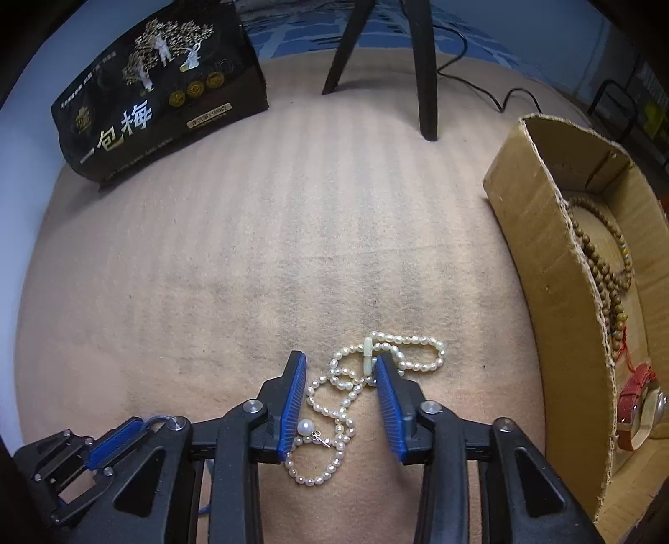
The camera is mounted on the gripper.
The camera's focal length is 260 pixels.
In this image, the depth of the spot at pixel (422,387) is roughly 11 cm.
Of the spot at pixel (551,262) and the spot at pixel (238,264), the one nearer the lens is the spot at pixel (551,262).
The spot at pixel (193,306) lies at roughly 14 cm from the camera.
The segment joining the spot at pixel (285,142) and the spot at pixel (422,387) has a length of 19 cm.
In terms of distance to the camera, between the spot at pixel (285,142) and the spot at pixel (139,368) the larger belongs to the spot at pixel (285,142).
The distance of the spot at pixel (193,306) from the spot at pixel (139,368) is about 6 cm.
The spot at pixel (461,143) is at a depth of 17 cm.
